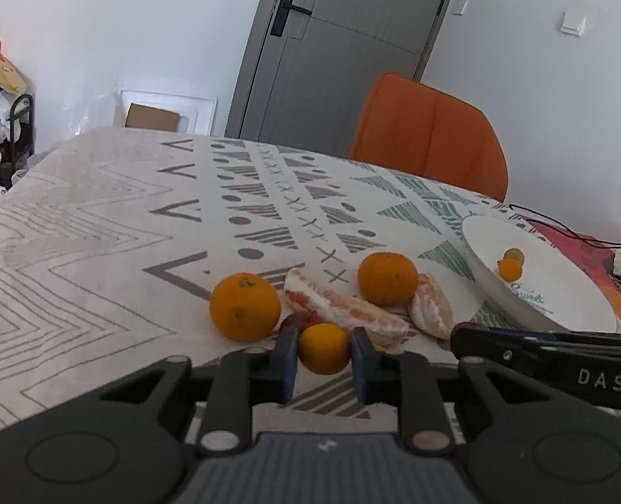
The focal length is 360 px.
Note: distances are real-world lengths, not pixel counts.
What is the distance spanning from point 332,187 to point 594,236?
865 mm

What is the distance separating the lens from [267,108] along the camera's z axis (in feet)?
5.11

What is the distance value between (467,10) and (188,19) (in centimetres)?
125.7

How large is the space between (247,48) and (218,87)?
0.707ft

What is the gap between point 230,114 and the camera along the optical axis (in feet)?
5.01

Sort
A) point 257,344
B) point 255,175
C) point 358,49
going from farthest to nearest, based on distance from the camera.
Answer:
point 358,49 → point 255,175 → point 257,344

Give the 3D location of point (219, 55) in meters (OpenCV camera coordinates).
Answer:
(-0.405, -0.853, 1.367)

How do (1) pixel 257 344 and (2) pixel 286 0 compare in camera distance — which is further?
(2) pixel 286 0

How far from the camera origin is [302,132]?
1.66m

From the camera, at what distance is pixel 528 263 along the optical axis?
368 millimetres

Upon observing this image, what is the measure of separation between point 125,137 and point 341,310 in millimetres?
348

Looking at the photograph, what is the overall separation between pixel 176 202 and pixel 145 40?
4.646 feet

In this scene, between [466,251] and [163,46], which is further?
[163,46]

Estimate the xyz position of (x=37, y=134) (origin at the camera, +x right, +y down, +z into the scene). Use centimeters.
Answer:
(-130.8, -55.2, 128.0)

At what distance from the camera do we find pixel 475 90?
127.1 centimetres

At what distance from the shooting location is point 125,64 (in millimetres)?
1265

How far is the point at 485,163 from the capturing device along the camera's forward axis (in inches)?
32.81

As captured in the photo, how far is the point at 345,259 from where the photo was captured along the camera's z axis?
282mm

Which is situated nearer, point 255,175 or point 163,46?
point 255,175

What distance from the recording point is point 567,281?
0.34m

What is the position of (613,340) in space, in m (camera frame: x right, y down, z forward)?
(0.174, 0.052, 0.148)

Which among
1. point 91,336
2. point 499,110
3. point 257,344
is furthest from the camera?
point 499,110

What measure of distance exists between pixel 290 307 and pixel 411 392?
150 mm
